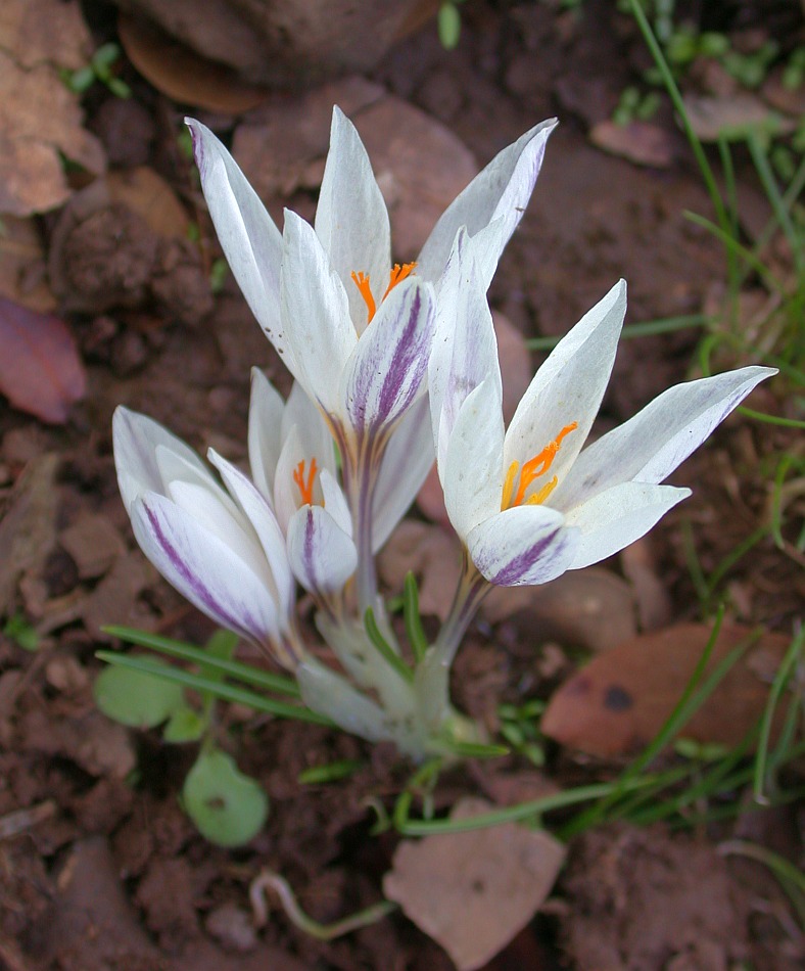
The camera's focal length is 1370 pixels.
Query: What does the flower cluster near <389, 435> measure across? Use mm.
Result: 75 mm
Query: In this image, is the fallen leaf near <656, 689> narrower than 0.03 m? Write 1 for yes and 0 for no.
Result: 1
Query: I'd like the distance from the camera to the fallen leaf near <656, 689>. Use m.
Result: 0.24 m
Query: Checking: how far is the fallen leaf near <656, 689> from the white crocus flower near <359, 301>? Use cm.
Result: 10 cm
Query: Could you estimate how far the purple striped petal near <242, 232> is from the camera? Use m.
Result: 0.17 m
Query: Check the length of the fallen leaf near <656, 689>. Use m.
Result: 0.04 m
